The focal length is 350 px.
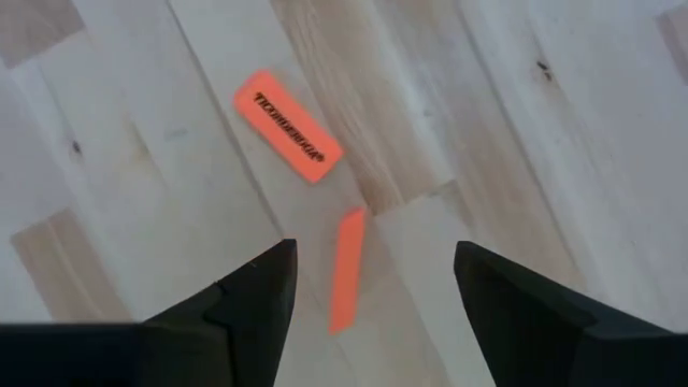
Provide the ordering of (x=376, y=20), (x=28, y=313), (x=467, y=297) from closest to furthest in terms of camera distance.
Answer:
(x=467, y=297) < (x=376, y=20) < (x=28, y=313)

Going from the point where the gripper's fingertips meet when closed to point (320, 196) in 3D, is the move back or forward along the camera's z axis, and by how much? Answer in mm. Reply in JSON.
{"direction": "forward", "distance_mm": 62}

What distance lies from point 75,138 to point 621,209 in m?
0.27

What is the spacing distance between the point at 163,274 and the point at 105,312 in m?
0.04

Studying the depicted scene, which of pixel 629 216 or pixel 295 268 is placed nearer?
pixel 295 268

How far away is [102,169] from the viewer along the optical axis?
0.18 meters

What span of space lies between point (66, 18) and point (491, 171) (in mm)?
221

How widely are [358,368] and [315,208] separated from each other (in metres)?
0.09

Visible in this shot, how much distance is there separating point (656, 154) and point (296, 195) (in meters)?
0.17

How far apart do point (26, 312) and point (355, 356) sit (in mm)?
177

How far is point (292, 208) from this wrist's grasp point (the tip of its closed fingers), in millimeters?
74

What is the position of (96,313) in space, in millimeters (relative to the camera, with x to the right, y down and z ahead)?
(-131, 63, 183)

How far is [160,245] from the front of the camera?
178mm

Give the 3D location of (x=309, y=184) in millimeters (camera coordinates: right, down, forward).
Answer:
(-17, -5, 171)

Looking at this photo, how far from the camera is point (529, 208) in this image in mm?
166

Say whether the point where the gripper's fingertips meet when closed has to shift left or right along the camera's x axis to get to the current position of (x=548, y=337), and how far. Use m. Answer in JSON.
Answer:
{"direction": "right", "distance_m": 0.027}

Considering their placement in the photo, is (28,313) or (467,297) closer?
(467,297)

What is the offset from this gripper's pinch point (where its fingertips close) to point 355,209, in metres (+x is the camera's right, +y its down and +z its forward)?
(-0.005, -0.011, 0.062)

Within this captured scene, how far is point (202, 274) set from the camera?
0.584 feet

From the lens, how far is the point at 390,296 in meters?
0.17

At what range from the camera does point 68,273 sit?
18.2cm

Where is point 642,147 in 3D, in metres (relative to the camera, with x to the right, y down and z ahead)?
(0.140, -0.022, 0.161)

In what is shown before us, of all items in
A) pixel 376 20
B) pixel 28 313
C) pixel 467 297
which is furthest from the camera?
pixel 28 313

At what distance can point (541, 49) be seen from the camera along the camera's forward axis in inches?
6.32

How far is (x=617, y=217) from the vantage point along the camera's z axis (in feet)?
0.54

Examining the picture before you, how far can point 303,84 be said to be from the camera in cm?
16.8

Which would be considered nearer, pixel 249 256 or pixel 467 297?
pixel 467 297
